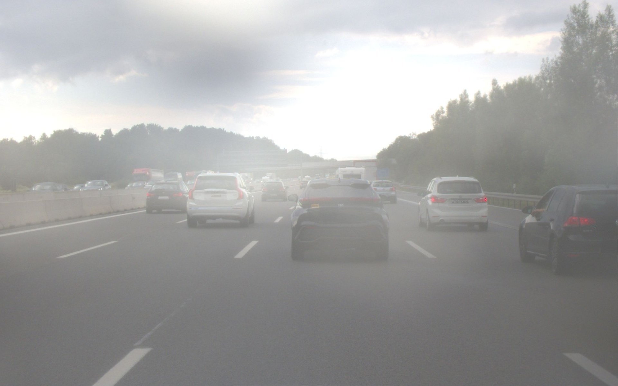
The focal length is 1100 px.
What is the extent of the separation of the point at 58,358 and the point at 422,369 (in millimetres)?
3058

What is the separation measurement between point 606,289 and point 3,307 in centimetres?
848

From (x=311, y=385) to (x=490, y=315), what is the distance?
4.73 meters

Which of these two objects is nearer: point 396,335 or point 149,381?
point 149,381

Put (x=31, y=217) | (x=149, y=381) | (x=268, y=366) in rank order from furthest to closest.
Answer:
(x=31, y=217) > (x=268, y=366) > (x=149, y=381)

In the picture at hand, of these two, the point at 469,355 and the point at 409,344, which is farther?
the point at 409,344

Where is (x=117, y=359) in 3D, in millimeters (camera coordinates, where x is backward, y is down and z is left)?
(-9148, 1401, 1575)

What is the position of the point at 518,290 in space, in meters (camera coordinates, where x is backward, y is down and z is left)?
(-15.92, 1.46, -3.05)

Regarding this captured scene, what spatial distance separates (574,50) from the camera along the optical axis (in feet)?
173

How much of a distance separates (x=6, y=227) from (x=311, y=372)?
82.3 feet

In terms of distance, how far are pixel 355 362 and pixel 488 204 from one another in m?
22.5

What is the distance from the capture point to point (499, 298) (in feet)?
45.3

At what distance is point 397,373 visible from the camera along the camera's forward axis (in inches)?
335

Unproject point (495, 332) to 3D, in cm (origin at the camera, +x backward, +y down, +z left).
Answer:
(-1077, 139, -184)

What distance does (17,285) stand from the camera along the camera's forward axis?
1529 cm

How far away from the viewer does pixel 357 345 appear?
9.81 meters

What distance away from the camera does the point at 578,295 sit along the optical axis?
1408 centimetres

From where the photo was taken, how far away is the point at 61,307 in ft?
42.7

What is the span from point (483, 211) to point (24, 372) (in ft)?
77.6

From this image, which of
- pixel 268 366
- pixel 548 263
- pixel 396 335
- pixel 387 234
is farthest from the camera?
pixel 387 234

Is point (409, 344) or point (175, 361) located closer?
point (175, 361)

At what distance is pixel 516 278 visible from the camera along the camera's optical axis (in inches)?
652

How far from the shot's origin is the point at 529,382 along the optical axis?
8284 mm
